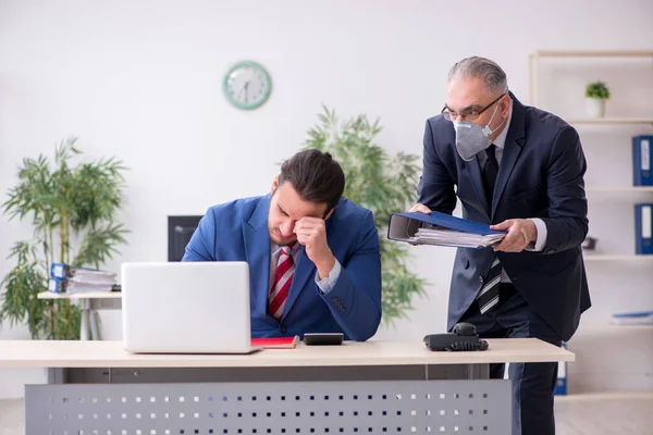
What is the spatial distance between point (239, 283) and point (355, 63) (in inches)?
159

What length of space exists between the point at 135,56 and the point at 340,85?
1.45 metres

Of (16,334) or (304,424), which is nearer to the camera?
(304,424)

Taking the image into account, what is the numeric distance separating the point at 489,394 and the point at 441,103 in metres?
3.93

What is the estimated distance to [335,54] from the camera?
5.91 meters

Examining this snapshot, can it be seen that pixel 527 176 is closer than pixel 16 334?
Yes

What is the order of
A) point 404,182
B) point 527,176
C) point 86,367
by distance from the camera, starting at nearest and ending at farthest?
point 86,367 → point 527,176 → point 404,182

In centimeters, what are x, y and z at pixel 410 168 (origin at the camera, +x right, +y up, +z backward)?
(58, 34, -575)

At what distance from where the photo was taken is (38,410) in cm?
222

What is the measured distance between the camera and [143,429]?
87.0 inches

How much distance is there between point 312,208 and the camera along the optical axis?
7.97 ft

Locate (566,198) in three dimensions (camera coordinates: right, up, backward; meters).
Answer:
(0.74, 0.06, -2.60)

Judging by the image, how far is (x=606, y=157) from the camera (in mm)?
5965

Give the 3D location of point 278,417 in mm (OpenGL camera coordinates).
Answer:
(-128, -527, -2209)

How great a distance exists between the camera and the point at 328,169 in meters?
2.43

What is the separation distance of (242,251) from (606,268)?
400cm

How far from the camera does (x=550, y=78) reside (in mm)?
5973

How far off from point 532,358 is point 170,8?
175 inches

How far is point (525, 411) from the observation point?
2584 mm

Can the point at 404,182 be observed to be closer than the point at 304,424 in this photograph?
No

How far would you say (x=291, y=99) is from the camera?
5898mm

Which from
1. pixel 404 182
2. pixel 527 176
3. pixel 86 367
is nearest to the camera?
pixel 86 367

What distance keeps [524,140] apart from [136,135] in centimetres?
378
